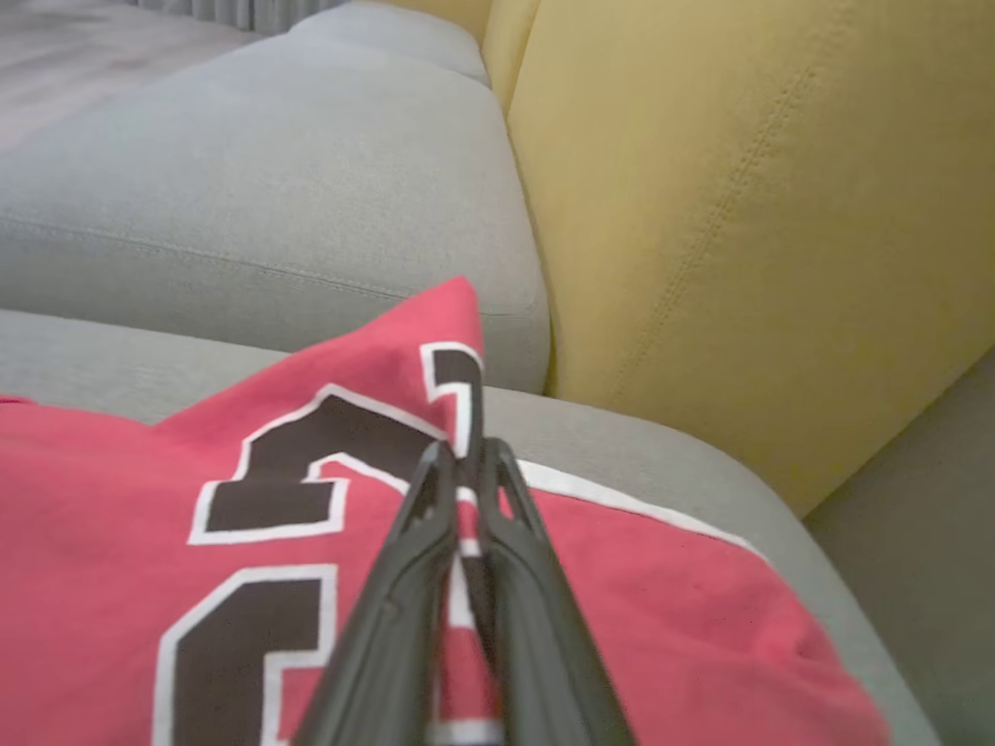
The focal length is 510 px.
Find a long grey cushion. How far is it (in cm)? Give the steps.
Position in the image: (282, 190)
Opposite edges: (15, 150), (531, 231)
Size in the image = sqrt((531 - 15)**2 + (231 - 150)**2) = 522 px
Real size ~ 50.2 cm
Depth = focal length * real size / size in the image = 510 * 50.2 / 522 = 49.0 cm
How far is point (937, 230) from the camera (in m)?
0.319
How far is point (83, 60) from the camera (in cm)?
177.0
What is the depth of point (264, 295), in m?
0.421
